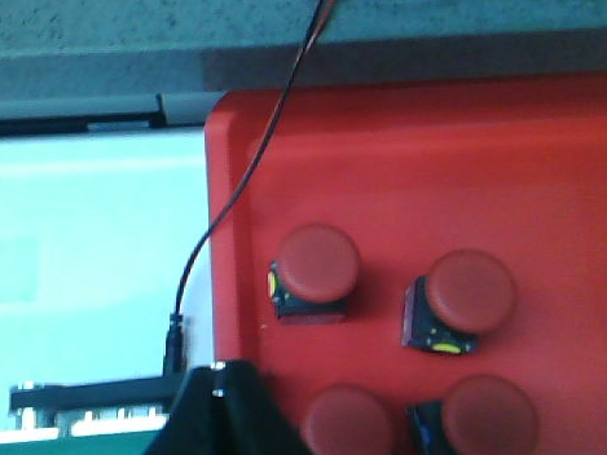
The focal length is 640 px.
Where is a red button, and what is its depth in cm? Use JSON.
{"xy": [319, 260], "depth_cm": 28.7}
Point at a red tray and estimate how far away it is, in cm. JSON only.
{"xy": [514, 169], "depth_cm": 38.1}
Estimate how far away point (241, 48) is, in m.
0.309
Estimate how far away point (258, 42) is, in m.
0.308
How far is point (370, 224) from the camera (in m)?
0.373
